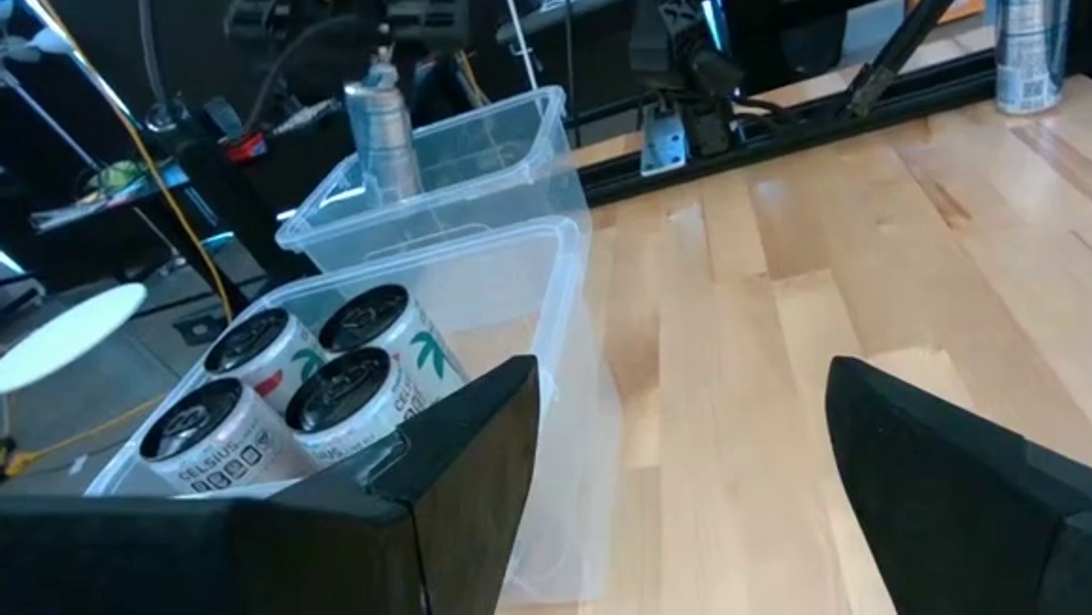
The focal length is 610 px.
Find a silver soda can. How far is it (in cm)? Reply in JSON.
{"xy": [359, 398], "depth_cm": 25.9}
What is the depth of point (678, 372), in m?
0.45
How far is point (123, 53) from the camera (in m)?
2.97
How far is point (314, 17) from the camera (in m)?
0.45
